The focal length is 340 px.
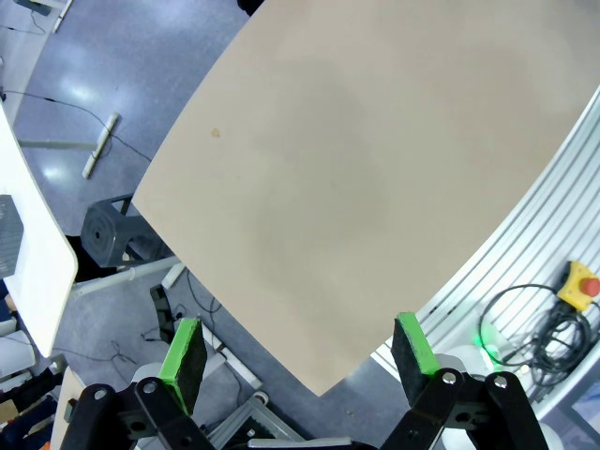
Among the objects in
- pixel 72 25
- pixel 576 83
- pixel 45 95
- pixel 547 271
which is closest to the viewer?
pixel 576 83

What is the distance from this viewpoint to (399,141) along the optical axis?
0.525 meters

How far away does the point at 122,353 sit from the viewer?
2103 millimetres

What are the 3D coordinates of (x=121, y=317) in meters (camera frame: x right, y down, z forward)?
(-1.206, 0.579, 2.046)

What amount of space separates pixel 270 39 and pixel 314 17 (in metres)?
0.095

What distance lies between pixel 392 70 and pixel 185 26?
1664 millimetres

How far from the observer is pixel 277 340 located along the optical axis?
639 mm

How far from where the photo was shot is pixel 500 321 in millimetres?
619

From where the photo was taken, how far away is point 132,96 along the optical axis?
5.945ft

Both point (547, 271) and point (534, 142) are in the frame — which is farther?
point (547, 271)

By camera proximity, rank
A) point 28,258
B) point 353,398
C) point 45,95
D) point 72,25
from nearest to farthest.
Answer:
1. point 28,258
2. point 353,398
3. point 72,25
4. point 45,95

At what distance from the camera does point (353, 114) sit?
21.45 inches

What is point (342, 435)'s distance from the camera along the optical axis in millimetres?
1616

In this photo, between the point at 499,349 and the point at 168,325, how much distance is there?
175.5cm

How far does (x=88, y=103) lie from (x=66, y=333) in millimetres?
1898

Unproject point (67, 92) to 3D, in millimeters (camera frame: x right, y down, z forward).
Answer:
(-1793, -1082, 2049)

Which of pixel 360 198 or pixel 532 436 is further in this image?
pixel 360 198

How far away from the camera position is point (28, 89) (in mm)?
2284

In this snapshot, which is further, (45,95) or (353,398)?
(45,95)

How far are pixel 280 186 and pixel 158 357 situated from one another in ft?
6.088

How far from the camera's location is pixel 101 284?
46.82 inches

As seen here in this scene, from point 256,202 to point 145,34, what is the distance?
1.861m

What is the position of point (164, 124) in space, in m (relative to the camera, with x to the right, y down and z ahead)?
(-0.755, -0.603, 1.742)
